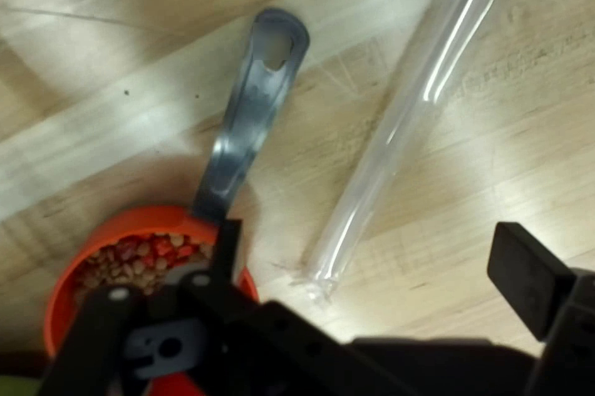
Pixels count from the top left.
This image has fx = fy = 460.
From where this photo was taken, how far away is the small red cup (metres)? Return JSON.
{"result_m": 0.177}

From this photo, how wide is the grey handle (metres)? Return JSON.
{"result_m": 0.018}

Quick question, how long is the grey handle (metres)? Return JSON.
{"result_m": 0.084}

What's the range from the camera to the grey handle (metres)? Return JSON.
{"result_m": 0.167}

